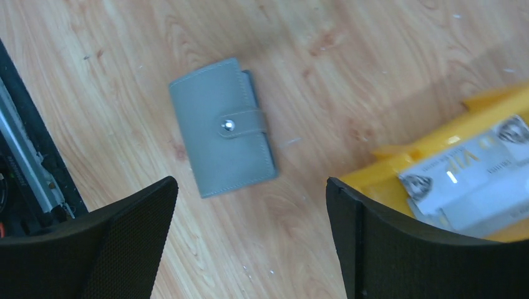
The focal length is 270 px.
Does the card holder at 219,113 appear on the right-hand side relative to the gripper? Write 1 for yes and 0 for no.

0

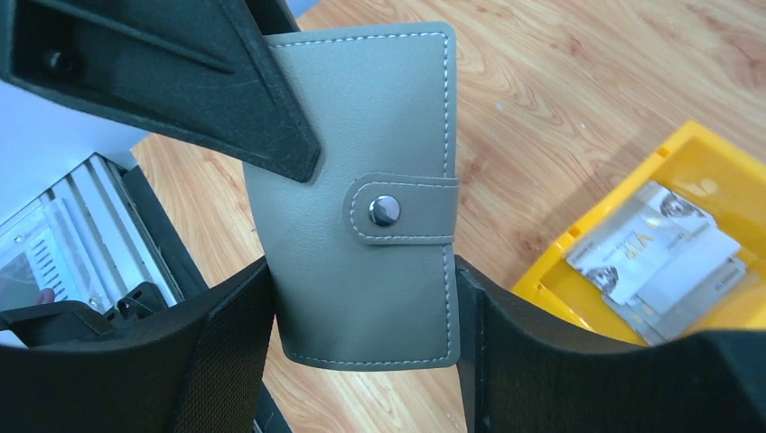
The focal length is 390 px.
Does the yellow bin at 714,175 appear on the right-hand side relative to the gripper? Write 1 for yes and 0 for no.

1

